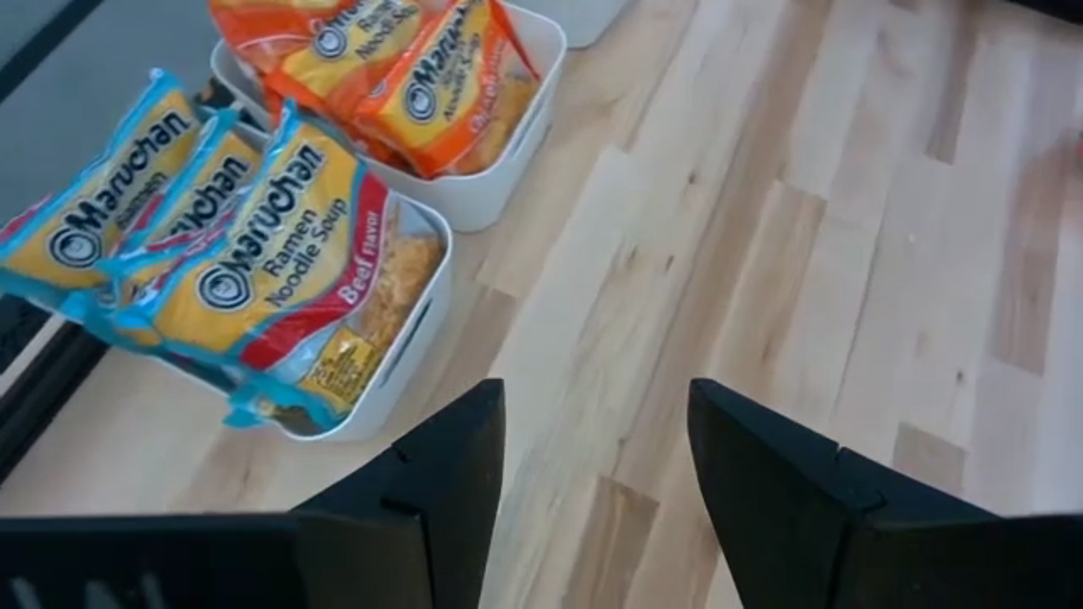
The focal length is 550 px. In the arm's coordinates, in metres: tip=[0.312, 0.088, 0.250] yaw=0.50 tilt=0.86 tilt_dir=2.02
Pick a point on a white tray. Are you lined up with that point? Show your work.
White tray: at (467, 197)
Spot straight below the gripper: (542, 544)
Error right in the image ≈ -0.051 m
Error up in the image ≈ 0.193 m
Image right, in the arm's axes = (cos(yaw), sin(yaw)) = (cos(0.50), sin(0.50)) = (0.878, 0.479)
Image up, in the arm's axes = (-sin(yaw), cos(yaw)) = (-0.479, 0.878)
Move = error right · image right + error up · image up = -0.051 · (0.878, 0.479) + 0.193 · (-0.479, 0.878) = (-0.137, 0.145) m
Goal = tip + move = (0.312, 0.088) + (-0.137, 0.145) = (0.175, 0.233) m
Distance to move = √((-0.137)² + 0.145²) = 0.199 m
Lined up (within 0.02 m)? 0.199 ≥ 0.02, so no
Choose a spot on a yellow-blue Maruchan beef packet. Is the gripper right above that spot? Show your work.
Yellow-blue Maruchan beef packet: at (65, 230)
Spot straight below the gripper: (542, 544)
Error right in the image ≈ -0.240 m
Error up in the image ≈ 0.128 m
Image right, in the arm's axes = (cos(yaw), sin(yaw)) = (cos(0.50), sin(0.50)) = (0.878, 0.479)
Image up, in the arm's axes = (-sin(yaw), cos(yaw)) = (-0.479, 0.878)
Move = error right · image right + error up · image up = -0.240 · (0.878, 0.479) + 0.128 · (-0.479, 0.878) = (-0.272, -0.003) m
Goal = tip + move = (0.312, 0.088) + (-0.272, -0.003) = (0.040, 0.085) m
Distance to move = √((-0.272)² + (-0.003)²) = 0.272 m
Lined up (within 0.02 m)? 0.272 ≥ 0.02, so no
